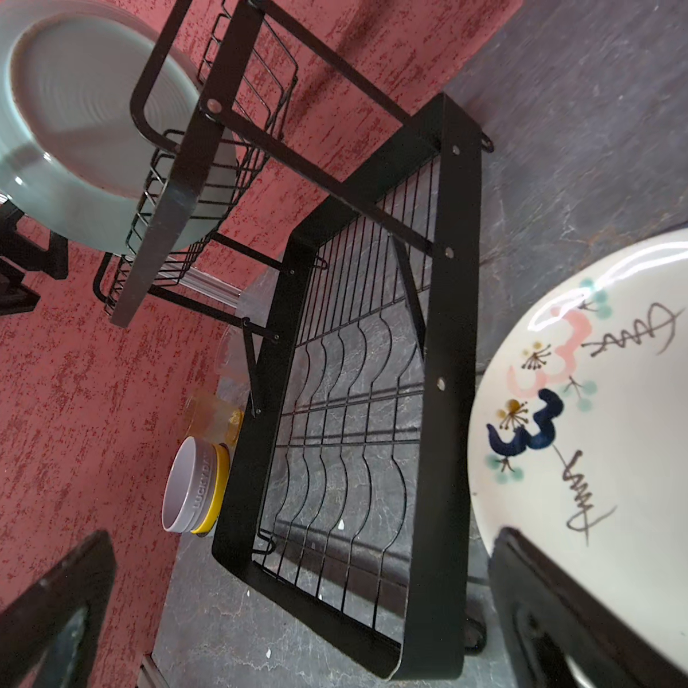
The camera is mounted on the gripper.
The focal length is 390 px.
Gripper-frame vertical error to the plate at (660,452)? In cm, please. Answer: Down 3.8 cm.
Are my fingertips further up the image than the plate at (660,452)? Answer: No.
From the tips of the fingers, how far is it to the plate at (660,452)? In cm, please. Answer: 18.9 cm.
